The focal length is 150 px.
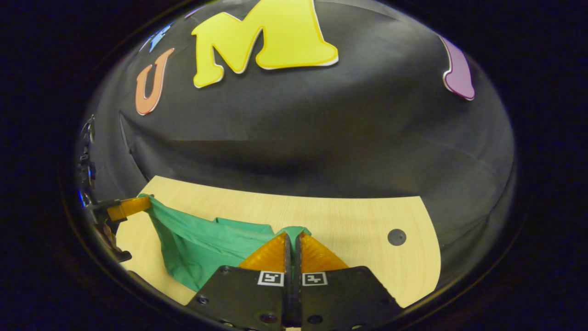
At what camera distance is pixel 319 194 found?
43.0 cm

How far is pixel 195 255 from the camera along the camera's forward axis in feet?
0.710

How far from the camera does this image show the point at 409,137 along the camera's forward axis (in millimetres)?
239

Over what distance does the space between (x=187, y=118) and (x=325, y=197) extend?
49.2 cm

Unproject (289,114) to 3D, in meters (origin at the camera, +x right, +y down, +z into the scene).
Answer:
(-0.010, -0.123, 0.273)

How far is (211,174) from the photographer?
47.0cm

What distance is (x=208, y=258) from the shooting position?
222 mm

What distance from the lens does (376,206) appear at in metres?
0.356

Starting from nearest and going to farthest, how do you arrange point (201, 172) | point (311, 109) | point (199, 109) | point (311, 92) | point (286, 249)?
point (286, 249), point (311, 92), point (311, 109), point (199, 109), point (201, 172)

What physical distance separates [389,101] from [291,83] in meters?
0.184

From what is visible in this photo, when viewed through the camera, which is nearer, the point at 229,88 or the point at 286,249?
the point at 286,249

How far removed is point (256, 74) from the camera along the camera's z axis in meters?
0.222

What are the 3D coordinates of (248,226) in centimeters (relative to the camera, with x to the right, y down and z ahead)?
(-11.0, 15.6, 31.9)

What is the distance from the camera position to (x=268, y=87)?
239 millimetres

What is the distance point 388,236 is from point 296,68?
0.447 metres

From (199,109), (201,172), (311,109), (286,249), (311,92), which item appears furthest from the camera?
(201,172)

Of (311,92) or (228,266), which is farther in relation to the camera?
(311,92)

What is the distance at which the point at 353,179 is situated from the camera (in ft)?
1.197

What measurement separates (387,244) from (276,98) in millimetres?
432

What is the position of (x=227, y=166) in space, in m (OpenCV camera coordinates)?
(-0.207, -0.011, 0.423)

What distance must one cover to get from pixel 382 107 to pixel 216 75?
0.355 m

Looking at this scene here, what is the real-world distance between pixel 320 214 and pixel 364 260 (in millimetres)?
175

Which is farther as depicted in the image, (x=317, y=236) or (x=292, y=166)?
(x=292, y=166)
